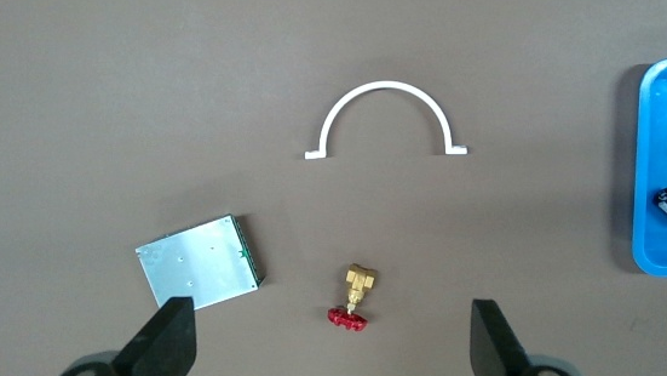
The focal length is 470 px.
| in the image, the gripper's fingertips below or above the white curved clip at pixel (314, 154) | Below |
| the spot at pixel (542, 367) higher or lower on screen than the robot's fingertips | Lower |
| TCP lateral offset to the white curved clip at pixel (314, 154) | Left by 4.9 centimeters |
